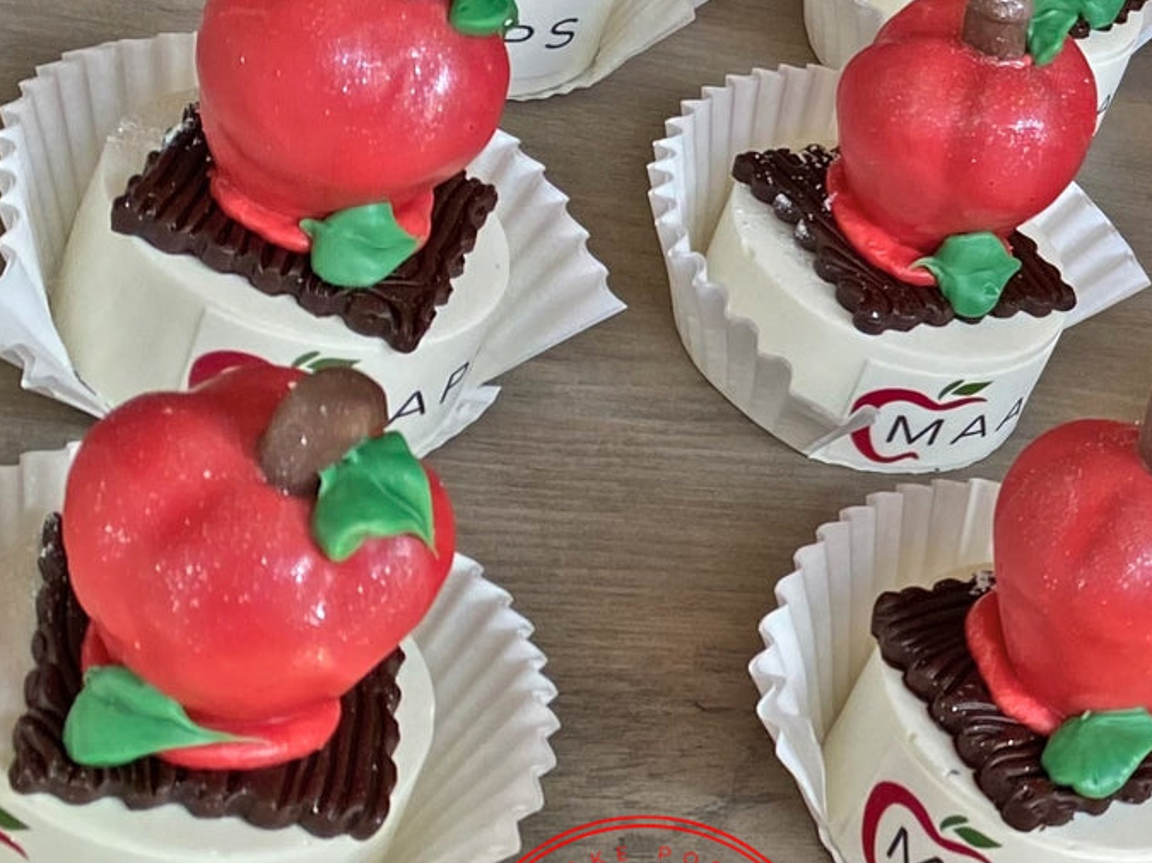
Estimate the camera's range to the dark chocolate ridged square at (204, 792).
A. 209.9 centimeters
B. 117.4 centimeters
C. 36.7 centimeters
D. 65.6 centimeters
C
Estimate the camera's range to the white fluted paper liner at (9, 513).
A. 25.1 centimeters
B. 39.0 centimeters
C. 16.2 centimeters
B
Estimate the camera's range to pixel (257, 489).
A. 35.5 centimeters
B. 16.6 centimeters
A
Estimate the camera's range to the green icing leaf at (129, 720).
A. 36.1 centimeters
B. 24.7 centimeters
A
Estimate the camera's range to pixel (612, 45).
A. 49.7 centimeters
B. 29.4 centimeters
A
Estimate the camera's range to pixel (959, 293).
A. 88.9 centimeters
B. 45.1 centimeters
B
